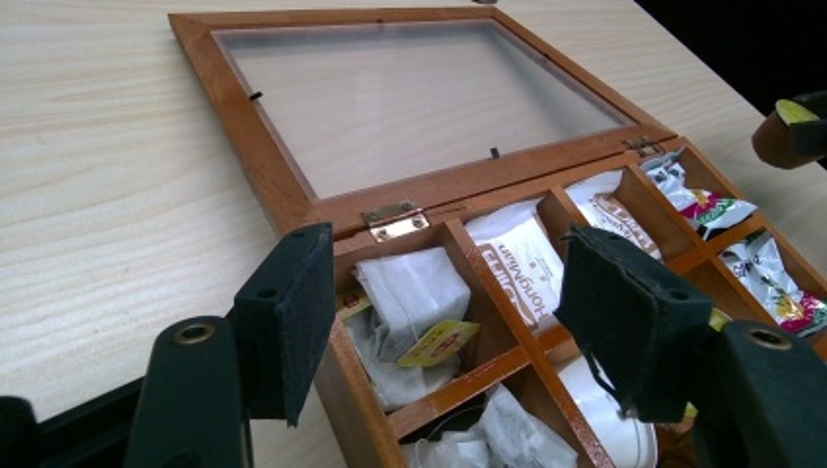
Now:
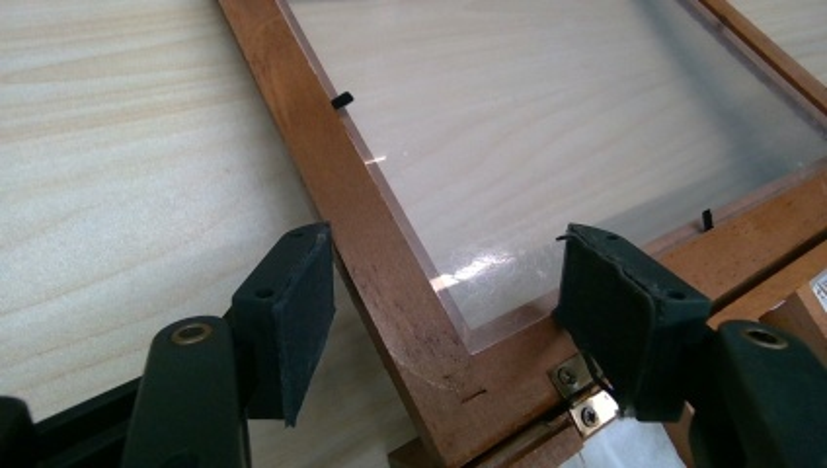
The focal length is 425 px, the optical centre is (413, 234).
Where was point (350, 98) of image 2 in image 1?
[261, 94]
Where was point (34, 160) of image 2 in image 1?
[69, 140]
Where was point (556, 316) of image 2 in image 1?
on the gripper
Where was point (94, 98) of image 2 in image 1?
[108, 109]
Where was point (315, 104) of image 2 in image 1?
[239, 98]
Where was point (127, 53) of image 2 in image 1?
[130, 86]
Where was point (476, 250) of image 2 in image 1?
hidden
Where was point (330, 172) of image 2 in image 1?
[244, 127]
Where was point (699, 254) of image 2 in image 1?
[483, 169]
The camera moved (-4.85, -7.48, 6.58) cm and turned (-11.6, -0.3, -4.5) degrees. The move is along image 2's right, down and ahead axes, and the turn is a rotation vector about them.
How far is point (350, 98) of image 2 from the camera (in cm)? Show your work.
Same point in image 1: (261, 94)
Lens distortion: small
Without the rotation = (261, 94) rotated by (11.6, 0.3, 4.5) degrees = (265, -22)
Parallax in y = -22 - 98 = -120 px
Pixels from centre = -22 - 234 = -256 px
Depth = (focal length × move down - pixels from centre × move ahead) / parallax = (425 × (-7.48) - (-256) × 6.58) / (-120) = (-3179 - (-1684.48)) / (-120) = -1494.52 / (-120) = 12.5 cm
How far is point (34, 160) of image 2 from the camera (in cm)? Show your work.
Same point in image 1: (69, 140)
Lens distortion: small
Without the rotation = (69, 140) rotated by (11.6, 0.3, 4.5) degrees = (59, 15)
Parallax in y = 15 - 160 = -145 px
Pixels from centre = 15 - 234 = -219 px
Depth = (focal length × move down - pixels from centre × move ahead) / parallax = (425 × (-7.48) - (-219) × 6.58) / (-145) = (-3179 - (-1441.02)) / (-145) = -1737.98 / (-145) = 12.0 cm
